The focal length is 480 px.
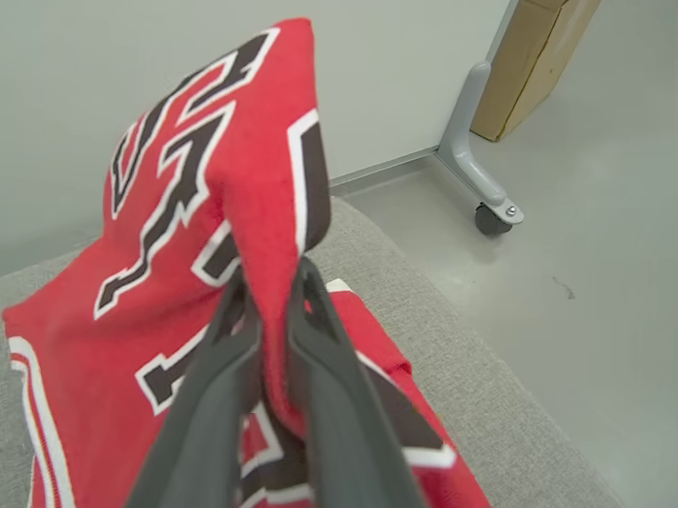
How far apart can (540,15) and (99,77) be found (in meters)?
0.757

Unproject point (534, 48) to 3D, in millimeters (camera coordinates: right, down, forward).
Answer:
(343, -364, 897)

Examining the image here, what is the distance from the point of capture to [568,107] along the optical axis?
1.188 metres

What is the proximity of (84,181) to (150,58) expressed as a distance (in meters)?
0.182

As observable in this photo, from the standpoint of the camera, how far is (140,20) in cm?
45.5

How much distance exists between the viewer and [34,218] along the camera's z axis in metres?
0.554

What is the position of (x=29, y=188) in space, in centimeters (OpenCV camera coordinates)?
(-37.0, -7.8, 51.9)

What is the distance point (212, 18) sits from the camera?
0.495 m

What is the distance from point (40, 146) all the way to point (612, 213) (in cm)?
96.2

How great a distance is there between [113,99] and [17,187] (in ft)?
0.522

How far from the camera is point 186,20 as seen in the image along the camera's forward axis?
0.481 meters

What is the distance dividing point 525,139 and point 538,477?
36.65 inches

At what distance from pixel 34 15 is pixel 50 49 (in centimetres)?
3.6

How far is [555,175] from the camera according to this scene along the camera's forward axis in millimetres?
1023

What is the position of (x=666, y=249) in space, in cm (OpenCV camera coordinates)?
(56.1, -0.9, 92.6)

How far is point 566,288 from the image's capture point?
834 mm

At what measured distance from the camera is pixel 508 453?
0.286m

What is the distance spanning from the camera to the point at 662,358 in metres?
0.770
